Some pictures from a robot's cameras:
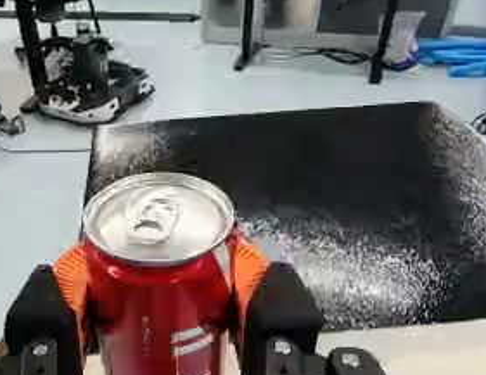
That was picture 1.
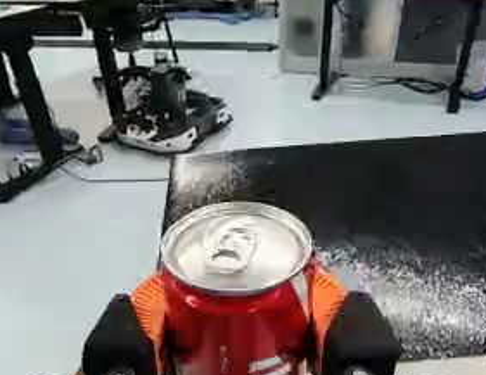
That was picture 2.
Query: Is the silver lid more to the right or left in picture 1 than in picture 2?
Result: left
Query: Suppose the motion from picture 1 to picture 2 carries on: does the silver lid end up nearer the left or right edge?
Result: right
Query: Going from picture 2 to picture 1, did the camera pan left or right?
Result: right
